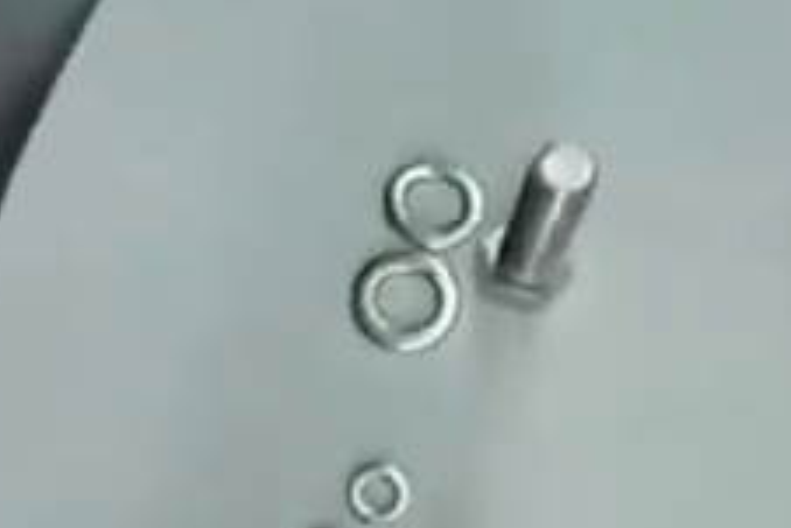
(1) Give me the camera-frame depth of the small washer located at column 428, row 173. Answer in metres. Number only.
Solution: 0.267
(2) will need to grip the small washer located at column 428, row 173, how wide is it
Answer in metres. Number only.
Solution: 0.034
